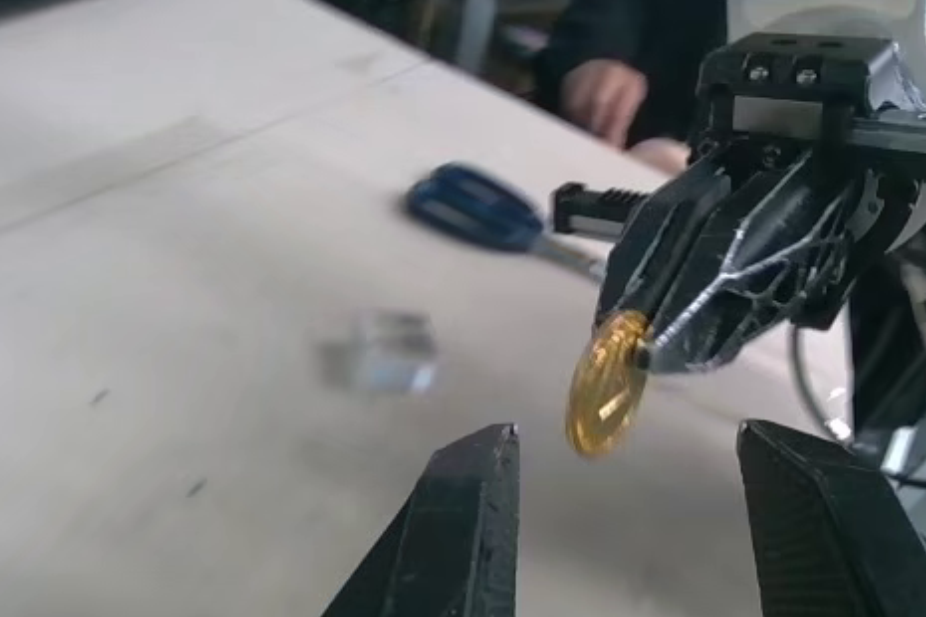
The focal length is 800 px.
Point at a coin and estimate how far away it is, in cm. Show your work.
Pixel: (610, 381)
Edges: (587, 457), (628, 312)
Size in pixels = √((628 − 587)² + (457 − 312)²) = 151 px
Physical size ≈ 2.4 cm
Depth = focal length × physical size / size in pixels = 800 × 2.4 / 151 = 12.7 cm
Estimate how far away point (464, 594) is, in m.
0.066
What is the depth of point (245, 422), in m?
0.287
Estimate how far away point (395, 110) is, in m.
0.560
